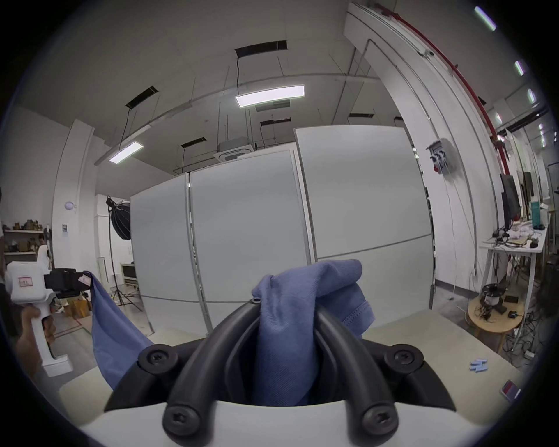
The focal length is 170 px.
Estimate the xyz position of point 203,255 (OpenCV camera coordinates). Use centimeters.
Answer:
(-65.4, 27.0, 132.5)

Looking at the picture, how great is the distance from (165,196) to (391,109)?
8.262 meters

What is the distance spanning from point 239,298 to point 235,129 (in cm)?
654.6

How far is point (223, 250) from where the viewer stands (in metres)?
1.310

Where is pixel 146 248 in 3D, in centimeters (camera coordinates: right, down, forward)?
(-144.0, 26.1, 139.9)

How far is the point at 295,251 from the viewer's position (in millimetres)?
1255

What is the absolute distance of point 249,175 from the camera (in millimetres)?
1323

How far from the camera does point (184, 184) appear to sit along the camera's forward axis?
54.19 inches

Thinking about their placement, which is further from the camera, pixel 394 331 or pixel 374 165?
pixel 374 165

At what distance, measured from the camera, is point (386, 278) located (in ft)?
3.775

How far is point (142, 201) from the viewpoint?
1.433m

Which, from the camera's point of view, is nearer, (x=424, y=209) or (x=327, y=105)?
(x=424, y=209)

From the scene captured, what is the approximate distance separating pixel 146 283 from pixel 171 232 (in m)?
0.738

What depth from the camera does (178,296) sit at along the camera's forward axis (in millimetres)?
1329

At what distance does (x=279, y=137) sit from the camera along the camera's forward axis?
7.100 m

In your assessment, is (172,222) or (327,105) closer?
(172,222)

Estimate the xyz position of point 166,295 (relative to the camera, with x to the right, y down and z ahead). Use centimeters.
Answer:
(-116.5, 73.8, 134.6)

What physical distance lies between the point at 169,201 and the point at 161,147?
6630 millimetres

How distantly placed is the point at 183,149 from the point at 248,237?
7368 mm

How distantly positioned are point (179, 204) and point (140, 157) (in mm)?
7580

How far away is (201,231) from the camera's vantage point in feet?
4.392

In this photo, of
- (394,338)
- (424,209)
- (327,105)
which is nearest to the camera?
(394,338)

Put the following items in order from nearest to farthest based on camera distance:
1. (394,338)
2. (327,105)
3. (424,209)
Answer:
(394,338), (424,209), (327,105)
